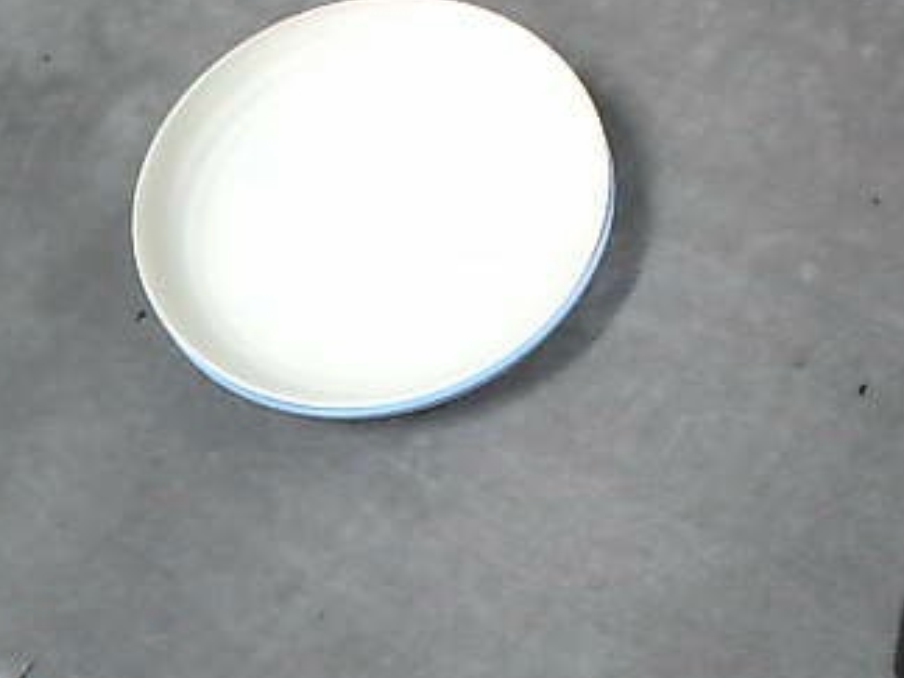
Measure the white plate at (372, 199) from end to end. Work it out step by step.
Physical size ≈ 20.2 cm
Opposite edges: (142, 283), (600, 131)
Size in pixels = √((600 − 142)² + (283 − 131)²) = 483 px
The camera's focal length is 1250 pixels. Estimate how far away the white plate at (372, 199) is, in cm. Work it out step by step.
Depth = focal length × physical size ÷ size in pixels = 1250 × 20.2 ÷ 483 = 52.3 cm
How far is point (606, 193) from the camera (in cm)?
50.7
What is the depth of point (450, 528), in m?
0.470
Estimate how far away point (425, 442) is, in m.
0.491
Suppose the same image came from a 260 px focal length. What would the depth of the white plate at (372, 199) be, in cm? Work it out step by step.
Depth = focal length × physical size ÷ size in pixels = 260 × 20.2 ÷ 483 = 10.9 cm
